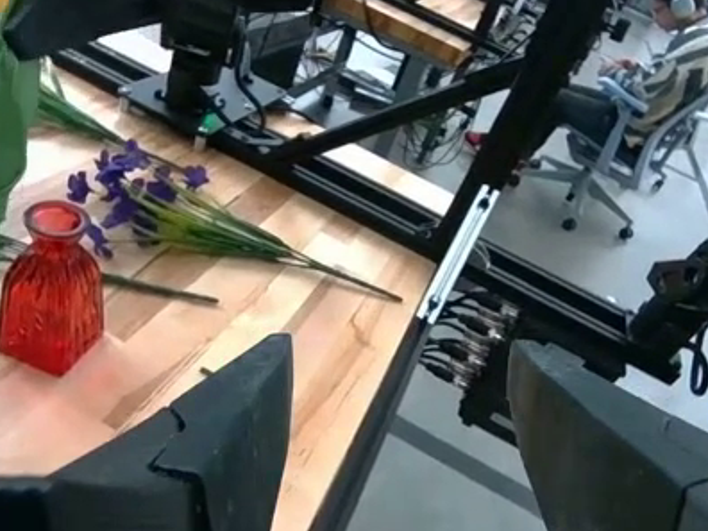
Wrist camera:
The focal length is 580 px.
What's the distance from my viewpoint to the spot at (x=61, y=270)? Round it. Tell me briefly.
=> The camera is separated from the spot at (x=61, y=270) by 14 inches.
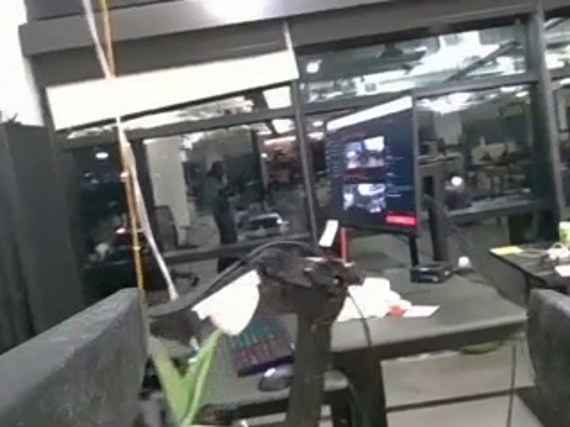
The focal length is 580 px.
What's the distance from my viewpoint to the spot at (x=81, y=16)? Round it. Tell me briefly.
=> The camera is separated from the spot at (x=81, y=16) by 141 inches.
